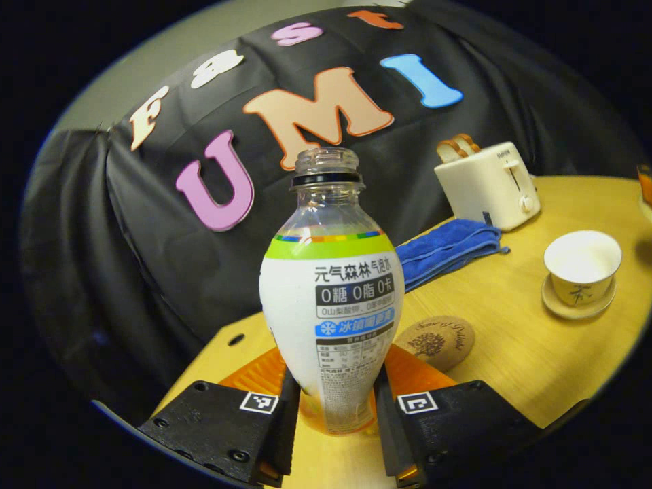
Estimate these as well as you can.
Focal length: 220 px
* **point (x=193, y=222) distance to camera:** 552 mm
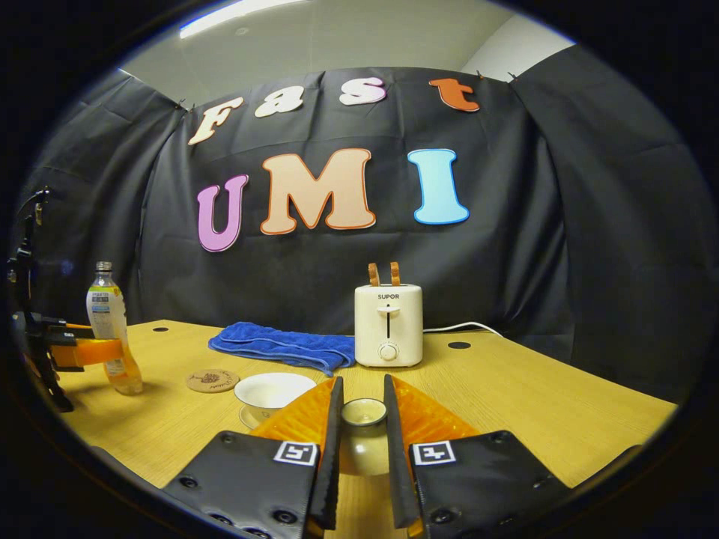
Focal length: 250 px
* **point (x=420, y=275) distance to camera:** 693 mm
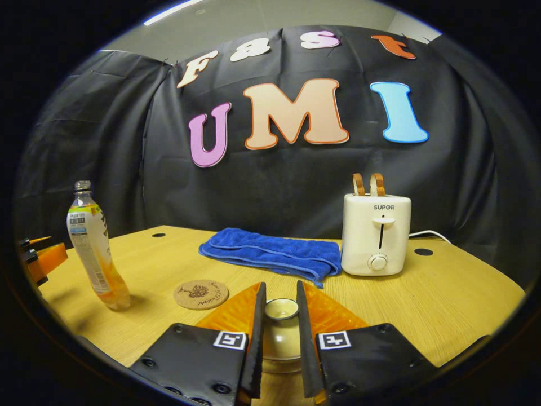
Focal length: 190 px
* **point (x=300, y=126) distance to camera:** 591 mm
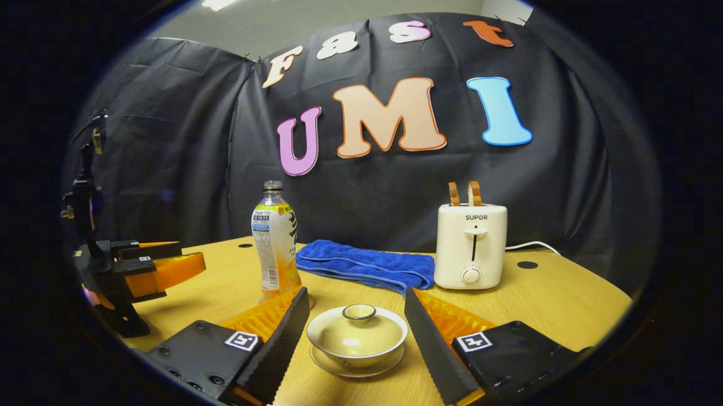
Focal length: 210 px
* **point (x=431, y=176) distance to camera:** 612 mm
